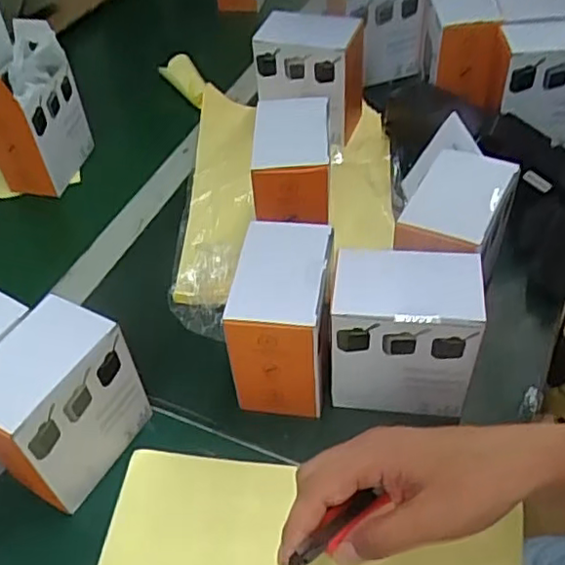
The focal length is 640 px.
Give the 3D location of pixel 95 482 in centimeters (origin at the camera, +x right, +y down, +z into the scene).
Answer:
(-13.5, 14.5, 45.0)

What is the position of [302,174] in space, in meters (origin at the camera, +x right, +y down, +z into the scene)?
(0.015, -0.083, 0.498)

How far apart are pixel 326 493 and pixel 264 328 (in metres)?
0.117

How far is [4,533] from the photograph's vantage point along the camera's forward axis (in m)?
0.428

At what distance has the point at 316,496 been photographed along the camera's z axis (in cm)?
33.6

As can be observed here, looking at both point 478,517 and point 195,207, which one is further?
point 195,207

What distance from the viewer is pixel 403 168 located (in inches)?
25.67

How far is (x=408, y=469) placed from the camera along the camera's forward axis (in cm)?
33.1

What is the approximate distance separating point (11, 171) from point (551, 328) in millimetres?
555

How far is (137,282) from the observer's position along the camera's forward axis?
24.22 inches

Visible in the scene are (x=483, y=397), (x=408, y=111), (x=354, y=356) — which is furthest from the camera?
(x=408, y=111)

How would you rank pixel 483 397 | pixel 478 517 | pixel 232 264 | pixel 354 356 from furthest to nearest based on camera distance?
1. pixel 232 264
2. pixel 483 397
3. pixel 354 356
4. pixel 478 517

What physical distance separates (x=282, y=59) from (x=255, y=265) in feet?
0.899

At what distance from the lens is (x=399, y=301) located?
1.343 feet

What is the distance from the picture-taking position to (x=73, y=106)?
702 mm

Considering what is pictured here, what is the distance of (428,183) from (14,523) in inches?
15.34

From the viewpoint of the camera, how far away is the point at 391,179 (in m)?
0.646

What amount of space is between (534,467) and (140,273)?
40.6 cm

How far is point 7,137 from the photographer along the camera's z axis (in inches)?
25.71

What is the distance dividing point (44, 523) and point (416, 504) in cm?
26.6

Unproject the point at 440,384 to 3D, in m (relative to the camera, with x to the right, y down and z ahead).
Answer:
(0.110, 0.072, 0.445)

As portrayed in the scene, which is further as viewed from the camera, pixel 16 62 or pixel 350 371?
pixel 16 62

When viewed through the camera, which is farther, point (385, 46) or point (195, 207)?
point (385, 46)
